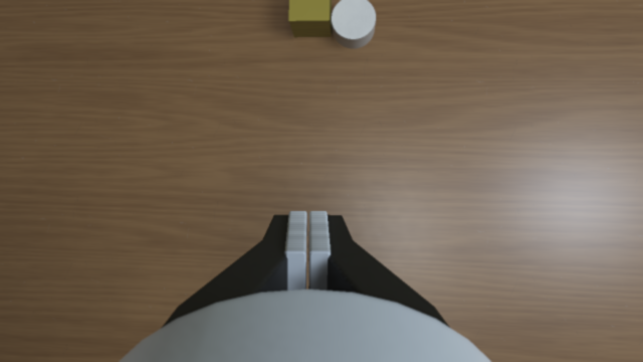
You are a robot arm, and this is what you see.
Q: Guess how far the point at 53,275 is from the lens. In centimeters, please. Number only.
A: 46.7
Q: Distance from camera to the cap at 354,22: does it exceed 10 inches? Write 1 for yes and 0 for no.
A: 1
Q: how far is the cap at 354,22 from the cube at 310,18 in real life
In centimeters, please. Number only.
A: 4.4
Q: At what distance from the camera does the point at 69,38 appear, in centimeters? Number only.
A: 48.9
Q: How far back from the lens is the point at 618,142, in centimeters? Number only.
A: 43.8
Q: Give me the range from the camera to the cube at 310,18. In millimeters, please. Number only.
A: 430
